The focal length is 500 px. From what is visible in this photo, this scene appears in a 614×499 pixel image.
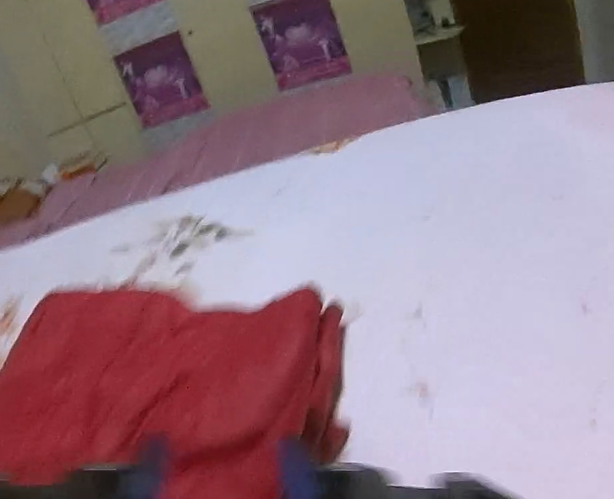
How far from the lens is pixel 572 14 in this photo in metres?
2.422

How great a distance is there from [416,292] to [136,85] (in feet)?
7.837

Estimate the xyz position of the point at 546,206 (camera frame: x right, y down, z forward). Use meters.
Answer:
(0.213, -0.044, 0.408)

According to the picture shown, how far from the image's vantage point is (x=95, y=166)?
2.433m

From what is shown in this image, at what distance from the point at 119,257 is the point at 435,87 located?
2464 millimetres

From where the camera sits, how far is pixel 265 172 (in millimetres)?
652

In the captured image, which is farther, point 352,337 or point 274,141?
point 274,141

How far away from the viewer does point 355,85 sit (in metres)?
1.991

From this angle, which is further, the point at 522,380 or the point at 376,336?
the point at 376,336

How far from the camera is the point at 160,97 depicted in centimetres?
241.5

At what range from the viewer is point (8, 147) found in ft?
7.022

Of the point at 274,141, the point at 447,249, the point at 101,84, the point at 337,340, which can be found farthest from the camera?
the point at 101,84

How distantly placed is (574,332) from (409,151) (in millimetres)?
354

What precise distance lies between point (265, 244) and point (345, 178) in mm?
143

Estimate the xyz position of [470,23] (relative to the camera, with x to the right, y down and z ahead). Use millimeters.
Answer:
(949, -1285, 2515)

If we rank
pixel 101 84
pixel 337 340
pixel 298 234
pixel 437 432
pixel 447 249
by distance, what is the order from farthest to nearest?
pixel 101 84 → pixel 298 234 → pixel 447 249 → pixel 337 340 → pixel 437 432

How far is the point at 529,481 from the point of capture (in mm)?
202

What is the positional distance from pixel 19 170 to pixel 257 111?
4.056ft

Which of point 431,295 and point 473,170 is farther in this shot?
point 473,170

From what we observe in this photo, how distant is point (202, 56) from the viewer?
2.316 m

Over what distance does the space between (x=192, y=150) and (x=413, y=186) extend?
1.471 meters

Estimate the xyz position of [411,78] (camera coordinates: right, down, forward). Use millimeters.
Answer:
(536, -853, 2359)

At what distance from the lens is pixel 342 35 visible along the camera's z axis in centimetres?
226.4
